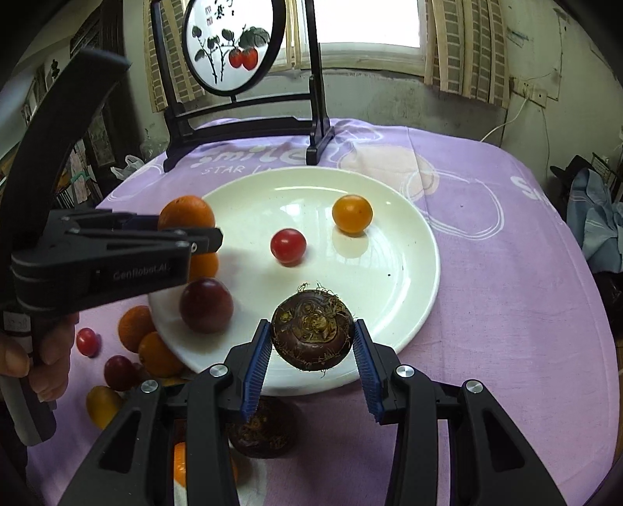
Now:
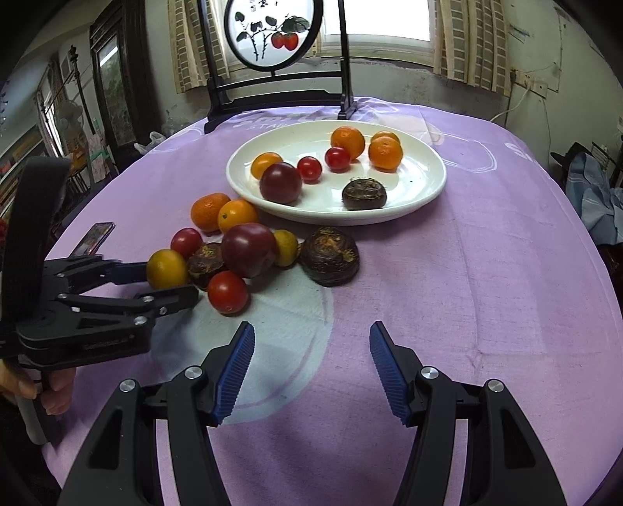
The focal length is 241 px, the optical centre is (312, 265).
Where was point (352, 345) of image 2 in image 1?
out of view
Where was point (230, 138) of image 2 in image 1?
[181, 188]
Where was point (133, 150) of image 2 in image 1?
[111, 172]
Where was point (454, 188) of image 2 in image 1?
[448, 277]
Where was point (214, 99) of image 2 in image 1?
[174, 130]
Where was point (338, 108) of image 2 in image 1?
[308, 139]
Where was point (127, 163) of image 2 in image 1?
[107, 184]
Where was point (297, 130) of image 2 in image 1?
[248, 186]
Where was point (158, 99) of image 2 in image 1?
[137, 117]
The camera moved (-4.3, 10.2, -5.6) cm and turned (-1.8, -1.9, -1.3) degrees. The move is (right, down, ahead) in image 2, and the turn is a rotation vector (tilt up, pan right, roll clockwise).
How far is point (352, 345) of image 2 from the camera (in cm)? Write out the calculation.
In image 1: out of view, so can't triangulate
Depth ≈ 14.5 cm
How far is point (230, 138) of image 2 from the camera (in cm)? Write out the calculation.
In image 1: (181, 188)
Lens distortion: too large to triangulate
Depth ≈ 40.6 cm
